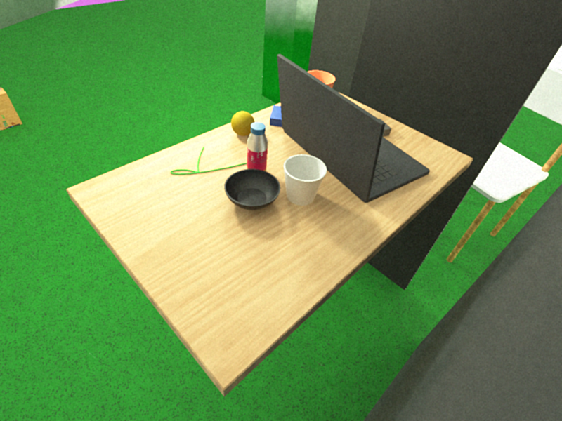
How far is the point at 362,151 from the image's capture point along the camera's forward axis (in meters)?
0.65

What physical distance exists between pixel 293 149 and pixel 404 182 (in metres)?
0.28

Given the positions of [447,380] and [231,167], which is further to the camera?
[231,167]

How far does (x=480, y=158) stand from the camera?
3.483ft

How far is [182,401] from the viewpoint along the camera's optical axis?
3.906 ft

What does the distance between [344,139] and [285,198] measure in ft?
0.56

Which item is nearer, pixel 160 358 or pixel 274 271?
pixel 274 271

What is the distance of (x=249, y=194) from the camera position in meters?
0.72

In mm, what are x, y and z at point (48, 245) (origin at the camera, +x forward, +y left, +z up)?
(1608, 1114, -166)

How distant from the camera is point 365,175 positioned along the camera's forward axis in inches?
26.70

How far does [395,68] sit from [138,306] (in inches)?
53.43

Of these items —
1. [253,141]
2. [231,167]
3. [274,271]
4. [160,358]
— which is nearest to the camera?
[274,271]

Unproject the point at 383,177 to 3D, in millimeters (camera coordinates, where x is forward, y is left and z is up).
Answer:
(782, -238, 78)

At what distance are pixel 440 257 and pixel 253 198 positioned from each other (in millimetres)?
1390

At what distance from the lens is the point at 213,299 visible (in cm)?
54.2

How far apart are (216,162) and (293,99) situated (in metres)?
0.23

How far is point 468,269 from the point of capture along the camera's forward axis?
1.71m

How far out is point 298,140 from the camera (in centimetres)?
85.5

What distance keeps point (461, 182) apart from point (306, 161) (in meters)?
0.70

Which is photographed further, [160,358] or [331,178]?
[160,358]

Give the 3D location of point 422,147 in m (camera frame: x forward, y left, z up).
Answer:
(0.908, -0.382, 0.170)

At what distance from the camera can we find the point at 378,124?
0.57 m

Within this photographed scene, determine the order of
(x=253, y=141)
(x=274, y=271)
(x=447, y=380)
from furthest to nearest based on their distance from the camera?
(x=253, y=141), (x=274, y=271), (x=447, y=380)
